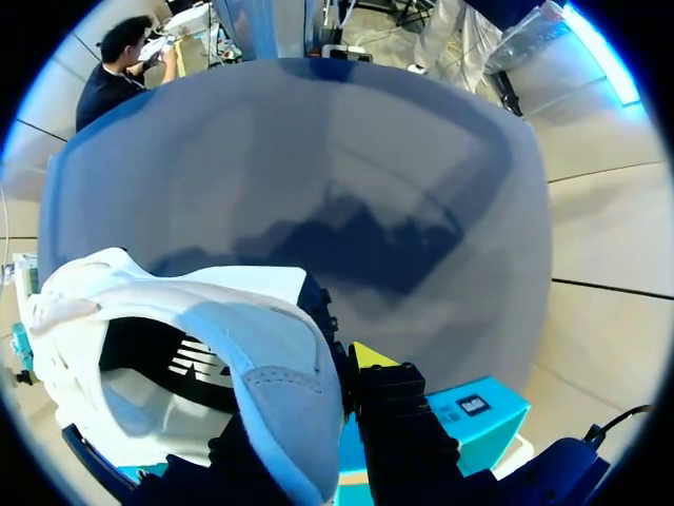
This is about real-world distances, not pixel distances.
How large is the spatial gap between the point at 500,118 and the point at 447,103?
17.9 centimetres

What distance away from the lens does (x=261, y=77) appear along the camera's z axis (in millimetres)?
286

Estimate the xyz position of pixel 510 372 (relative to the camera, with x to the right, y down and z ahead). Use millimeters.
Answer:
(437, 285, 370)

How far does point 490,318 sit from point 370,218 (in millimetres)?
313

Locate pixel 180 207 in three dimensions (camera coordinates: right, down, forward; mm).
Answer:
(-243, -81, 284)

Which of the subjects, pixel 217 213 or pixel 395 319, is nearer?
pixel 217 213

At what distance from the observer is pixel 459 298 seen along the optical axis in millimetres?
339

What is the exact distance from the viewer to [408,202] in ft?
1.06

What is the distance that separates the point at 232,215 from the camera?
0.29 metres

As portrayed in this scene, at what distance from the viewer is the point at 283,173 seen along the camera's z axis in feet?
0.99

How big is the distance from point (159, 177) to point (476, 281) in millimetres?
588

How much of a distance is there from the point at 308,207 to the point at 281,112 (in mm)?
169

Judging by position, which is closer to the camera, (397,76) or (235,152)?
(235,152)

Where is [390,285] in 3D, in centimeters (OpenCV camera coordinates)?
(8.2, 4.0, 32.3)

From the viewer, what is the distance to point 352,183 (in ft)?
1.02

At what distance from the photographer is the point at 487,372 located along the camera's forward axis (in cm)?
35.8

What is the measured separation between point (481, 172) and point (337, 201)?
0.961 ft

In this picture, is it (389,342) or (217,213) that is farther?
(389,342)

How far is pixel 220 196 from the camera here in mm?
291

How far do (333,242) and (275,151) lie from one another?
0.537 feet

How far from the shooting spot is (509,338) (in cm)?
36.2
